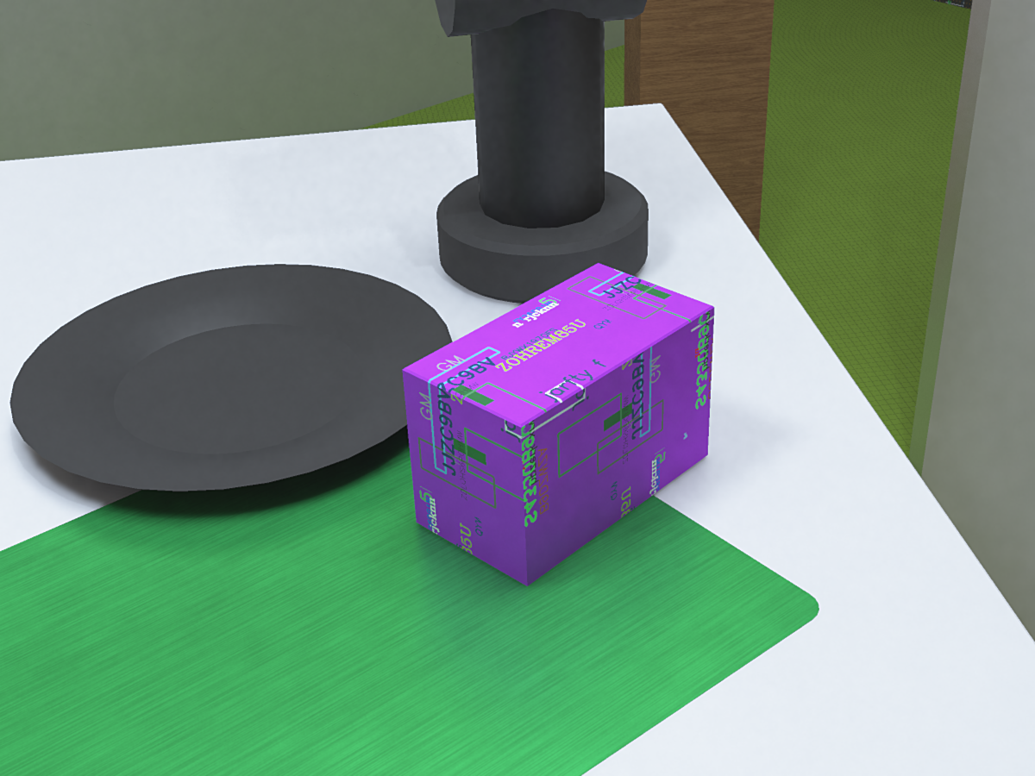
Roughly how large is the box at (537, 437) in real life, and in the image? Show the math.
Actual size: about 14.3 cm
Edge pixels: (415, 504), (713, 342)
Size in the image = sqrt((713 - 415)^2 + (504 - 342)^2) = 339 px
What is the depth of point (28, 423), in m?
0.632
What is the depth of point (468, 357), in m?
0.549
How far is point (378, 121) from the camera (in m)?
3.438
